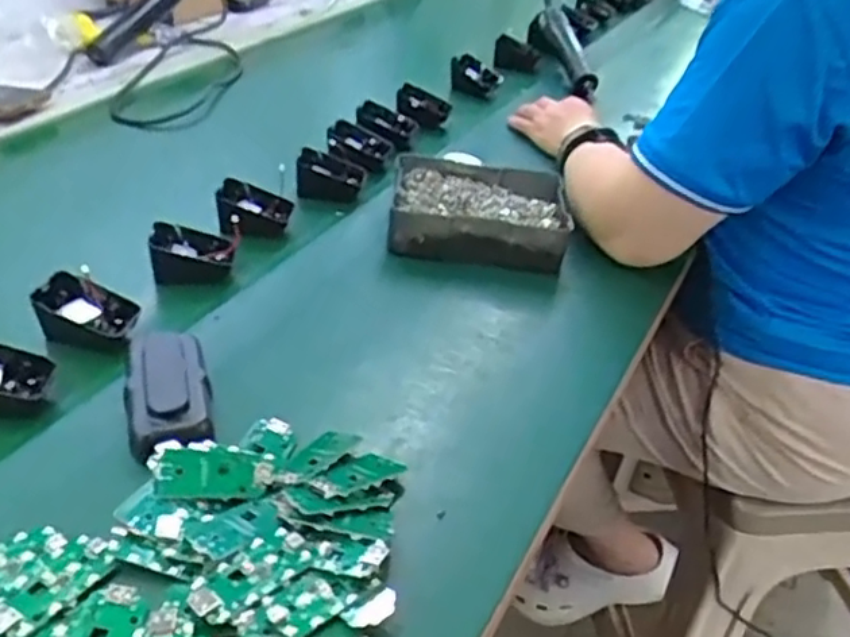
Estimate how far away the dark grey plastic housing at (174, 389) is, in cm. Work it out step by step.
Opposite edges: (145, 333), (145, 464)
Real size ≈ 8.4 cm
Apparent size = 464 − 333 = 131 px
Focal length ≈ 800 px
Distance = focal length × real size / apparent size = 800 × 8.4 / 131 = 51.3 cm
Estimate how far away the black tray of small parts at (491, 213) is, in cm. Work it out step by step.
Opposite edges: (391, 205), (573, 230)
Real size ≈ 17.1 cm
Apparent size = √((573 − 391)² + (230 − 205)²) = 184 px
Distance = focal length × real size / apparent size = 800 × 17.1 / 184 = 74.3 cm
